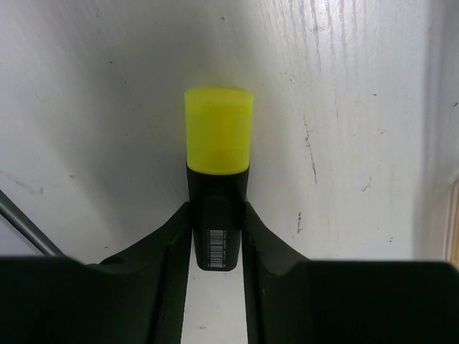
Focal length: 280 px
<question>Compute the depth of the yellow-ended highlighter in camera coordinates. Round it. Answer in a sentence.</question>
<answer>I'd say 11 centimetres.</answer>
<question>Can you estimate how wide the yellow-ended highlighter actually is? Round it. Tell me briefly.</question>
<answer>Maybe 3 centimetres.</answer>
